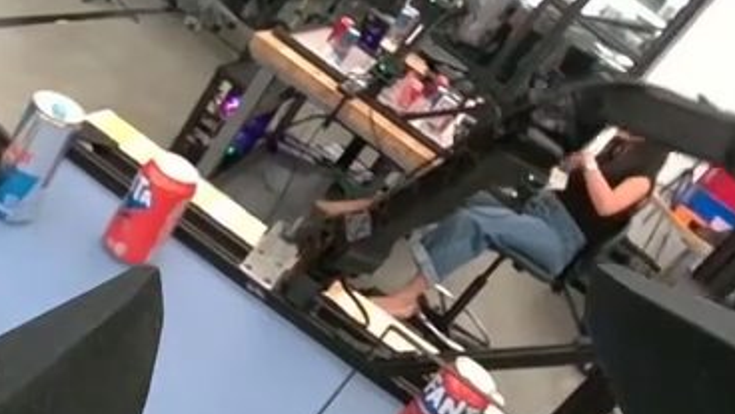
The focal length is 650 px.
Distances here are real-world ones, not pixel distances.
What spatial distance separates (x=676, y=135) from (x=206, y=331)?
1.648 feet

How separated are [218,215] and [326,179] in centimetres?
239.8

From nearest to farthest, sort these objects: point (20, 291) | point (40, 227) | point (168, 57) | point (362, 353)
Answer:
point (20, 291)
point (40, 227)
point (362, 353)
point (168, 57)

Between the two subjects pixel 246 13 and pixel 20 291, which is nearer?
pixel 20 291

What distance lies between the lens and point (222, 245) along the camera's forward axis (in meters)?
0.876

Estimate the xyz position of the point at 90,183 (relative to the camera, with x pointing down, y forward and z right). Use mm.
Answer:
(-30, 798, -353)

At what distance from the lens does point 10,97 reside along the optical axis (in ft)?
8.259

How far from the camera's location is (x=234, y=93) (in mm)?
2803

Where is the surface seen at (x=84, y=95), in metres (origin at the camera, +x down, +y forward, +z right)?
(-0.524, 2.918, -1.327)

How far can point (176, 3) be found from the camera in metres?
4.943

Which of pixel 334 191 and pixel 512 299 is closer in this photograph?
pixel 334 191

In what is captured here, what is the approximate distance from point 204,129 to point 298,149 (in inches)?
22.54

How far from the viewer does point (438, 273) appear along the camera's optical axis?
8.663 ft

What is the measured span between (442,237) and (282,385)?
189.8 centimetres

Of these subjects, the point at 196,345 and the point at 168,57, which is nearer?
the point at 196,345

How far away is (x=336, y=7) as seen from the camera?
4.349 m

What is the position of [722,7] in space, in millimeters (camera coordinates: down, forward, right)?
(-1311, 4354, 2309)

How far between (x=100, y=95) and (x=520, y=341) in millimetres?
2518

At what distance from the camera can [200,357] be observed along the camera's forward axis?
2.203 ft

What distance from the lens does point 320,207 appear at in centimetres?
85.0

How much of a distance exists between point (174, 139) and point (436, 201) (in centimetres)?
246.0

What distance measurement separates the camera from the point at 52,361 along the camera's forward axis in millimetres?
70

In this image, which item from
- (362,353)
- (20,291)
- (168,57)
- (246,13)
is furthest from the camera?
(246,13)
